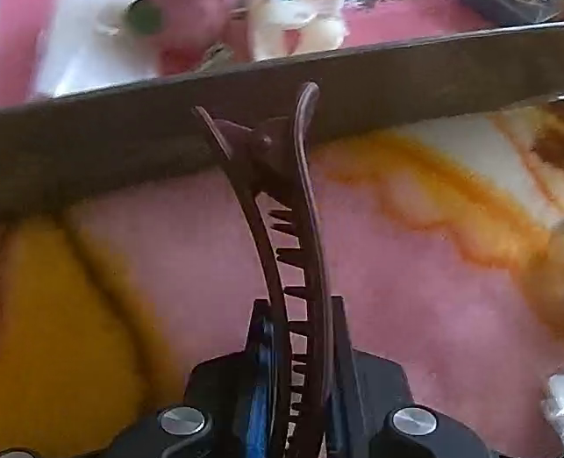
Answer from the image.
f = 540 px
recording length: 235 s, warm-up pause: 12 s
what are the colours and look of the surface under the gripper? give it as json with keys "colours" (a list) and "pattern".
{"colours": ["pink", "orange", "yellow", "white"], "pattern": "large blotchy shapes with soft edges"}
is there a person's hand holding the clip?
no, no hand in view
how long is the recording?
235 s
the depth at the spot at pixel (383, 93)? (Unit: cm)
The camera is 15.7cm from the spot at pixel (383, 93).
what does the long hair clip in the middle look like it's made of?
brown plastic
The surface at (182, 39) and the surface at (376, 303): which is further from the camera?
Looks like the surface at (182, 39).
